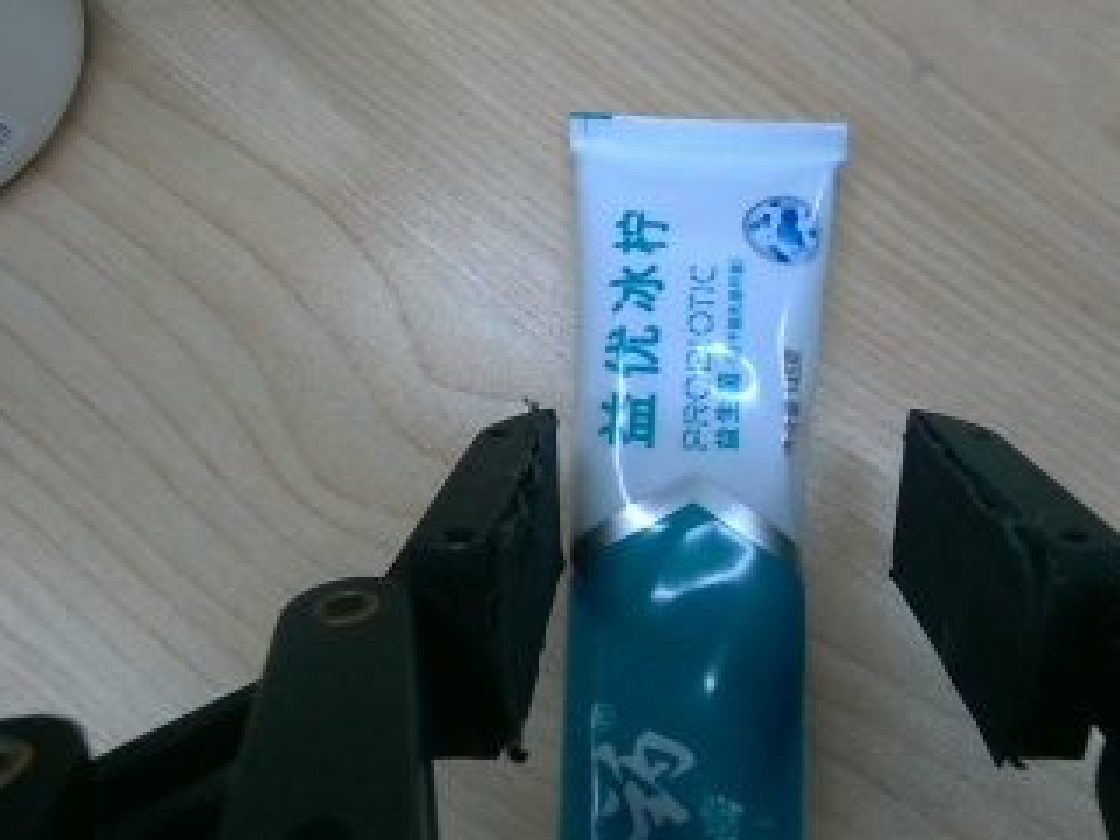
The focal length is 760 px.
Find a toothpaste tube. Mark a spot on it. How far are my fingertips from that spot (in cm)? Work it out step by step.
Where the fingertips would meet: at (726, 477), depth ~ 11.2 cm
Toothpaste tube: at (708, 190), depth ~ 12.0 cm
Ahead = object depth - fingertip depth = 12.0 - 11.2 = 0.8 cm
Right of the fingertips ~ -0.2 cm
Down from the fingertips ~ -4.5 cm
Total distance = sqrt(ahead**2 + right**2 + down**2) = sqrt(0.8**2 + (-0.2)**2 + (-4.5)**2) = 4.6 cm
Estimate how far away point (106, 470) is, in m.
0.125
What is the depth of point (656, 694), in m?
0.099
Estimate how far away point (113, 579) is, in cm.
12.3
